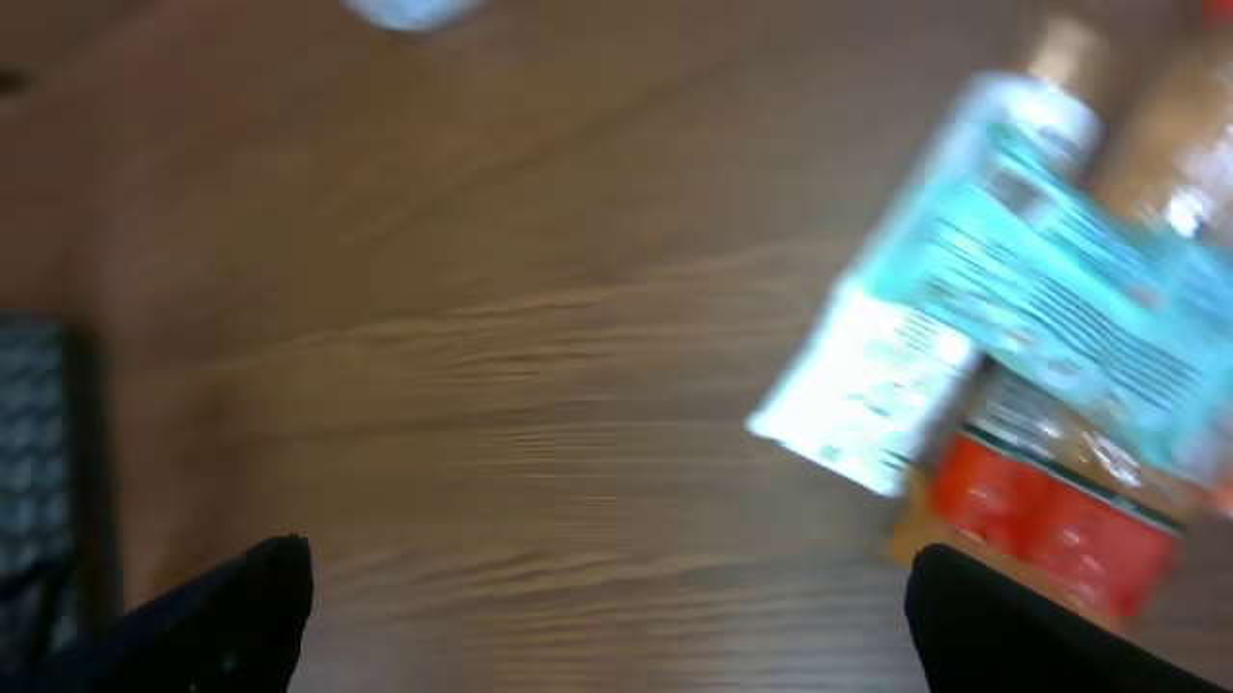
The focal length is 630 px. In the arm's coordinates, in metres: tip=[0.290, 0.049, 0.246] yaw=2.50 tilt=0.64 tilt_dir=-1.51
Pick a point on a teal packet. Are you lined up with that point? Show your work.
Teal packet: pixel (1089, 299)
Going straight down, the gripper lands at: (817, 438)
Error right in the image ≈ 0.102 m
Error up in the image ≈ 0.060 m
Image right, in the arm's axes = (cos(yaw), sin(yaw)) = (cos(2.50), sin(2.50)) = (-0.801, 0.598)
Image up, in the arm's axes = (-sin(yaw), cos(yaw)) = (-0.598, -0.801)
Move = error right × image right + error up × image up = 0.102 × (-0.801, 0.598) + 0.060 × (-0.598, -0.801) = (-0.118, 0.013) m
Goal = tip + move = (0.290, 0.049) + (-0.118, 0.013) = (0.172, 0.062) m
Distance to move = √((-0.118)² + 0.013²) = 0.119 m
Lined up (within 0.02 m)? 0.119 ≥ 0.02, so no
